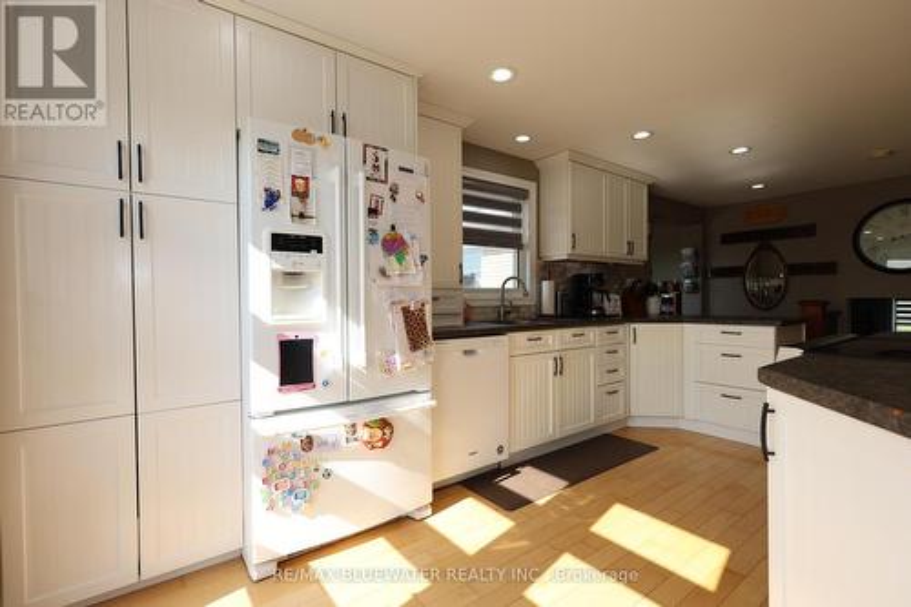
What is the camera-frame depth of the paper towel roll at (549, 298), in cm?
375.6
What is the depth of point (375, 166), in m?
1.953
